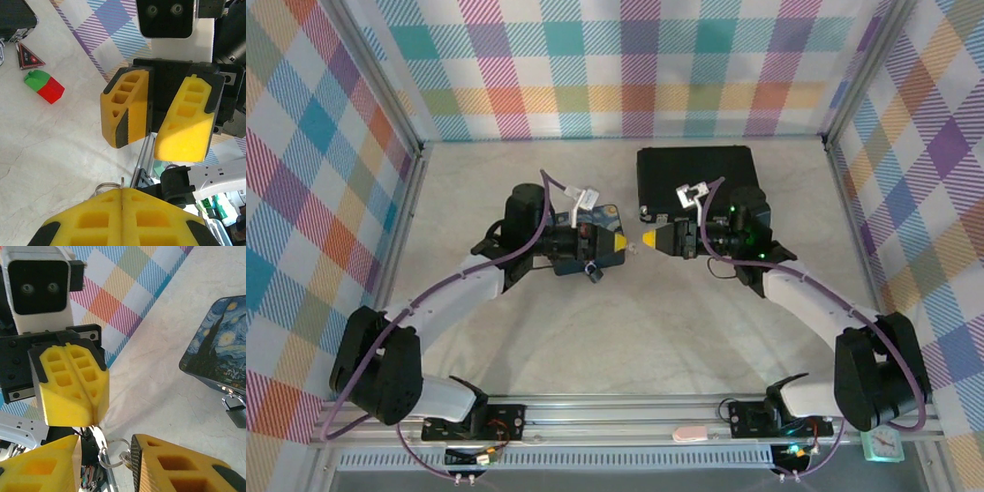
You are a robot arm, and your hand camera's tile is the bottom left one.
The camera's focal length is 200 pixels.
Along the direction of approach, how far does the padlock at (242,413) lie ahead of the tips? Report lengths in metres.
The padlock at (242,413) is 0.137 metres ahead.
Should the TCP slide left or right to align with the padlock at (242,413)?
My answer: right.
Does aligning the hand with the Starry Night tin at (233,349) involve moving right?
Yes
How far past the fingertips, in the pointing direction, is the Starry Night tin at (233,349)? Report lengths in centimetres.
Roughly 17.0 centimetres ahead of the tips.
